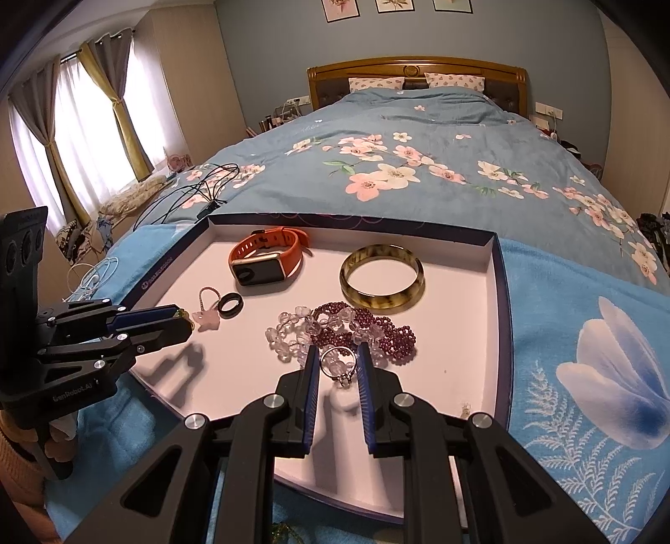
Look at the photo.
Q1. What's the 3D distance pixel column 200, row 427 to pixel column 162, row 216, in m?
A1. Somewhere around 0.819 m.

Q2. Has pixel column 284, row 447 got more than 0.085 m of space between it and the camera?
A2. No.

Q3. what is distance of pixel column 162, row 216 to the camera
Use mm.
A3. It's about 649 mm away.

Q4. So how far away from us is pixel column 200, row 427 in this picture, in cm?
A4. About 6.2 cm from the camera.

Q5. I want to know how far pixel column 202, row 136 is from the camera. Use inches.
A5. Maybe 75.4 in.

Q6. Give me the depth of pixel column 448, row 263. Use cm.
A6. The camera is 18.8 cm from pixel column 448, row 263.

